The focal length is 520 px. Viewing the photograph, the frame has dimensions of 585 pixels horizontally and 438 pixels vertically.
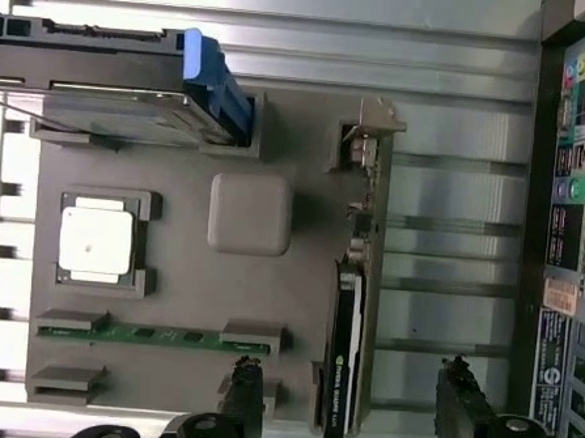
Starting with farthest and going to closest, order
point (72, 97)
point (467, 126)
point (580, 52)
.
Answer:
point (467, 126) → point (580, 52) → point (72, 97)

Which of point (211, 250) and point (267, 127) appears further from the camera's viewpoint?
point (211, 250)

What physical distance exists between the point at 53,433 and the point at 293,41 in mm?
298

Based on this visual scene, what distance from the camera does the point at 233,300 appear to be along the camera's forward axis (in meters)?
0.328

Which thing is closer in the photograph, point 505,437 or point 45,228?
point 505,437

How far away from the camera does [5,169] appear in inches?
13.28

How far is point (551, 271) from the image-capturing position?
0.977 feet

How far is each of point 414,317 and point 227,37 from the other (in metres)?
0.215

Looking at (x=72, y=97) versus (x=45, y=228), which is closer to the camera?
(x=72, y=97)

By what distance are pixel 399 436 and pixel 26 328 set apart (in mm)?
250

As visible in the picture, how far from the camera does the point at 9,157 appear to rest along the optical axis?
337 millimetres

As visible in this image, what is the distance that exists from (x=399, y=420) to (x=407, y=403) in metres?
0.012

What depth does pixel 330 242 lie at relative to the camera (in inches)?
12.78

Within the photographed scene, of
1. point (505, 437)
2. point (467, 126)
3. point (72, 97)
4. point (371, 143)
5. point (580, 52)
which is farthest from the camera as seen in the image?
point (467, 126)

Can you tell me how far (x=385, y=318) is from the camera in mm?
329

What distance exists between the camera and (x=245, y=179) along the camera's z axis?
0.604 ft

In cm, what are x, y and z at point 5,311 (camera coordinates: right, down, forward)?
(-18.5, 6.0, 34.3)

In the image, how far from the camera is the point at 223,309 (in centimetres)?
32.8

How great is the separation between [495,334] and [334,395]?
133 millimetres

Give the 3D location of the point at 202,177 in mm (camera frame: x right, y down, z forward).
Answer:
(-56, -26, 325)

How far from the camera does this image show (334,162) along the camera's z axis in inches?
11.20

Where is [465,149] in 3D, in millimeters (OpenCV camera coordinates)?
(110, -44, 323)

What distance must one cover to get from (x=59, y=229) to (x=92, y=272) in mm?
37
